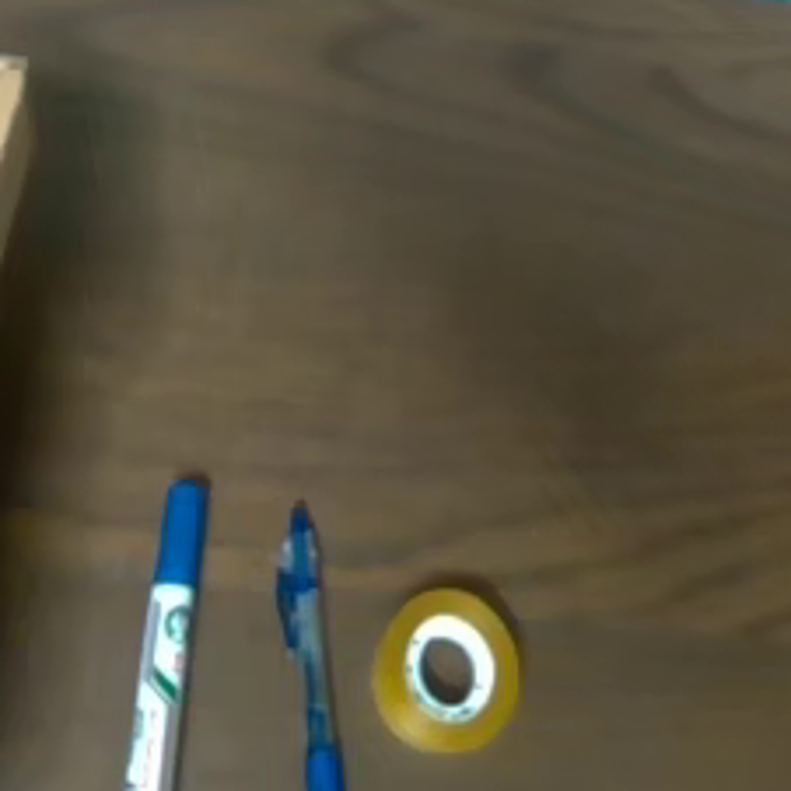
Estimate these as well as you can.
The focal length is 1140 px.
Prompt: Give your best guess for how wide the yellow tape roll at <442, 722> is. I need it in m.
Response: The yellow tape roll at <442, 722>: about 0.054 meters.

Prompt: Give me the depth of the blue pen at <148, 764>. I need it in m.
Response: 0.390 meters, roughly.

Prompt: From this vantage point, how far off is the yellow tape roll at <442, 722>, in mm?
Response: Somewhere near 415 millimeters.

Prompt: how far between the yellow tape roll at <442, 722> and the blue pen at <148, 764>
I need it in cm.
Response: I get 10.3 centimeters.

